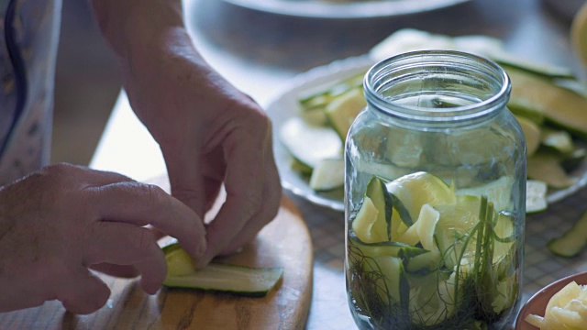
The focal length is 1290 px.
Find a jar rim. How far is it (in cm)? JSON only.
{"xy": [446, 112], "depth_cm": 72.3}
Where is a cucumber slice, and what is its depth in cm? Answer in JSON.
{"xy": [229, 280], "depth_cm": 87.3}
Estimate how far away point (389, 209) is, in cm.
75.5
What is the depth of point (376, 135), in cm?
76.4
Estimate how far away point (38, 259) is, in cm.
79.0
